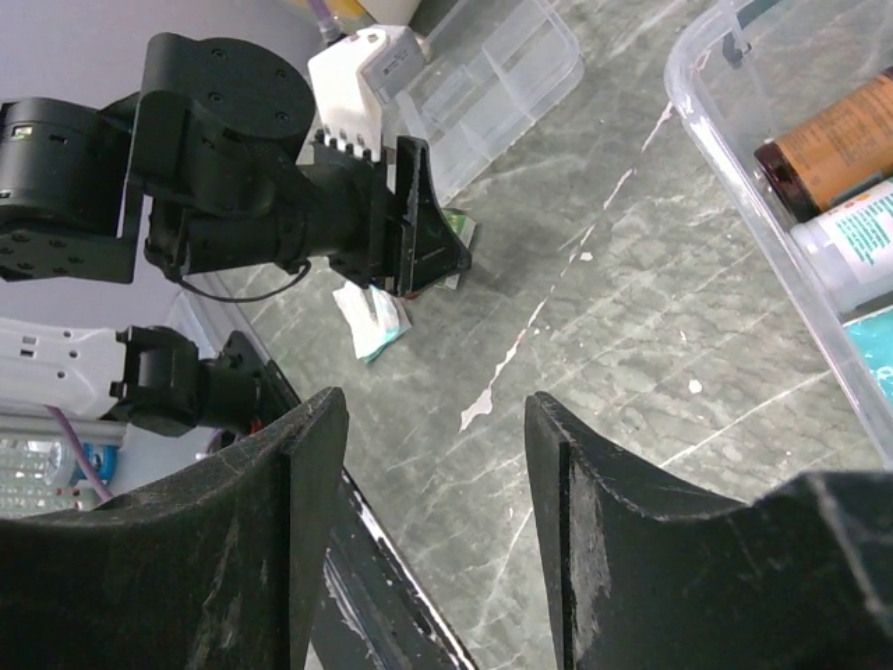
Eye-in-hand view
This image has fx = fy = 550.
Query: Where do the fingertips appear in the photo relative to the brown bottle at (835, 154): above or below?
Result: The fingertips appear below the brown bottle at (835, 154) in the photo.
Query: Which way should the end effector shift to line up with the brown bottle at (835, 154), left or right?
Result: It's right for the brown bottle at (835, 154).
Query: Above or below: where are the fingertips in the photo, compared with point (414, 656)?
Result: In the photo, the fingertips are above point (414, 656).
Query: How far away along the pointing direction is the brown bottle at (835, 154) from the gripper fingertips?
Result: The brown bottle at (835, 154): 5.3 in.
